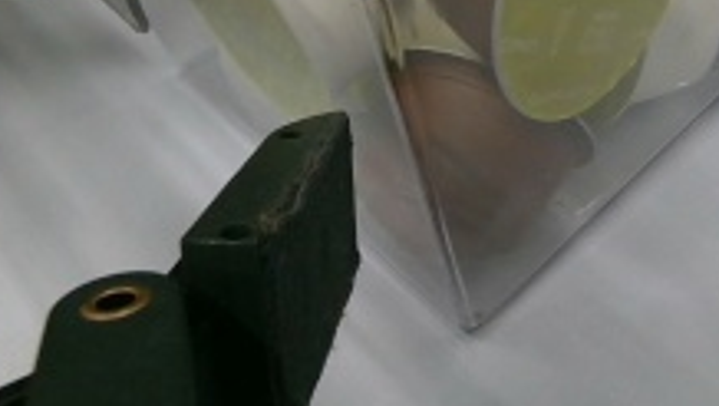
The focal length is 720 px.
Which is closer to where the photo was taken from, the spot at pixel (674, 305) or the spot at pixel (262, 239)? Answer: the spot at pixel (262, 239)
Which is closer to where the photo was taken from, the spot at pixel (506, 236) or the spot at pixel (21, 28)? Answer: the spot at pixel (506, 236)
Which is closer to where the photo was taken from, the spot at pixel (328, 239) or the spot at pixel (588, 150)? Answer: the spot at pixel (328, 239)
